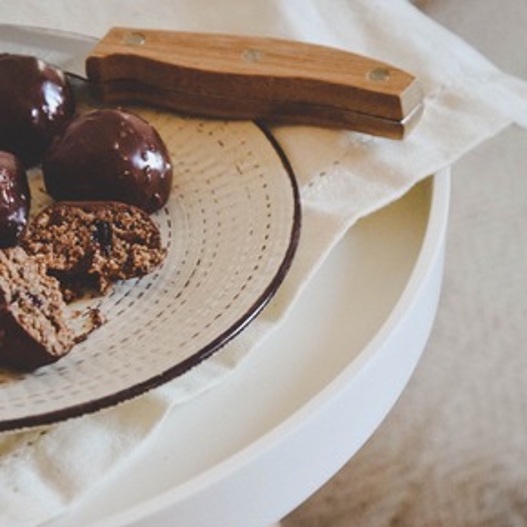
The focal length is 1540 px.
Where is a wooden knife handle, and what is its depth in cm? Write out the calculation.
Position in the image: (253, 79)
Edges: (89, 60), (420, 100)
Apparent size = √((420 - 89)² + (100 - 60)²) = 333 px
Physical size ≈ 11.1 cm
Depth = focal length · physical size / apparent size = 1540 · 11.1 / 333 = 51.3 cm
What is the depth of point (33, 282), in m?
0.441
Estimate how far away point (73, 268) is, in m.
0.461
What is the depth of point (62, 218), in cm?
46.6
